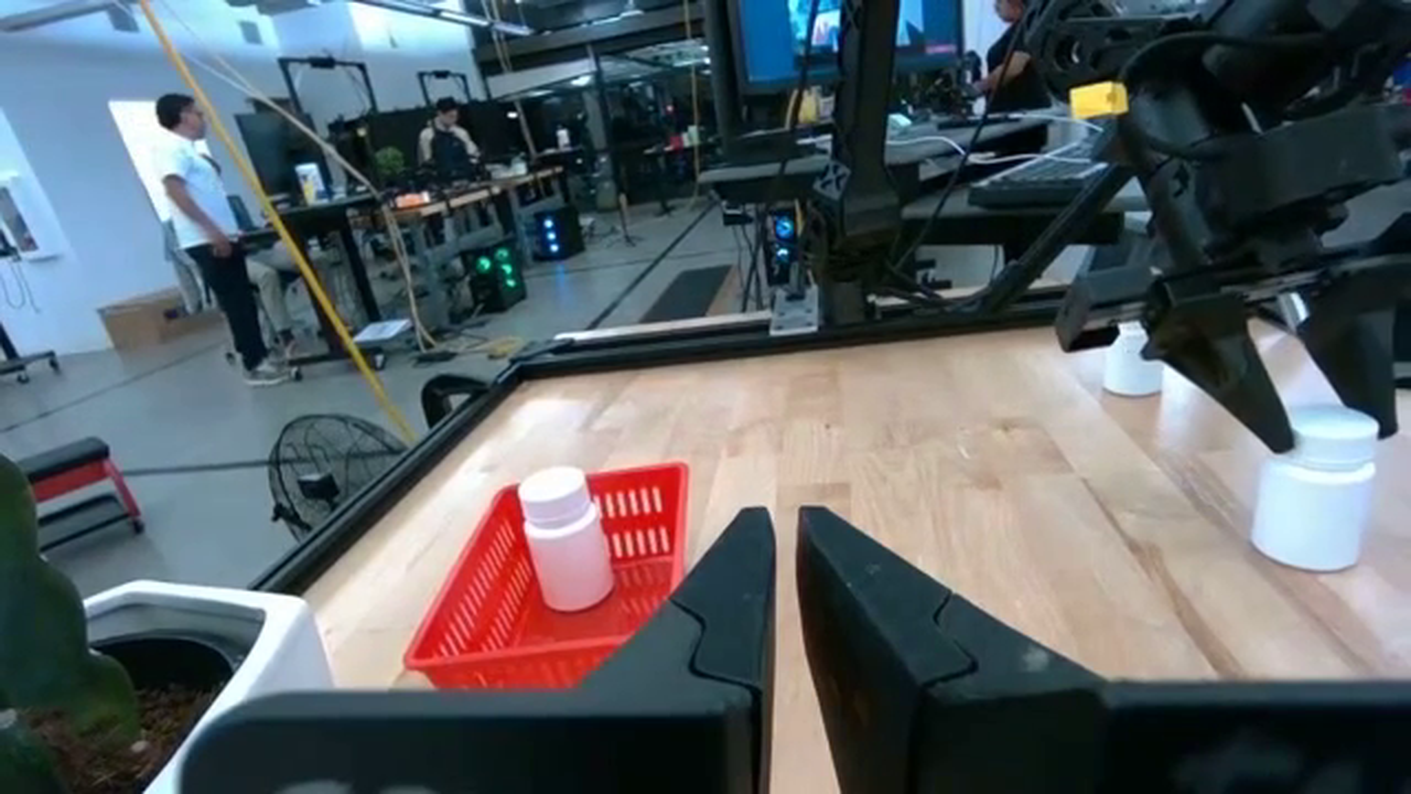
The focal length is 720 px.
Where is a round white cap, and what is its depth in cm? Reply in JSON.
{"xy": [1334, 431], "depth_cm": 30.9}
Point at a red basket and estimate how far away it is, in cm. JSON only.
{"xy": [545, 649], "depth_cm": 27.6}
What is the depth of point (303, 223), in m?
3.822
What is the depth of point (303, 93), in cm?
418.7
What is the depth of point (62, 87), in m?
4.315
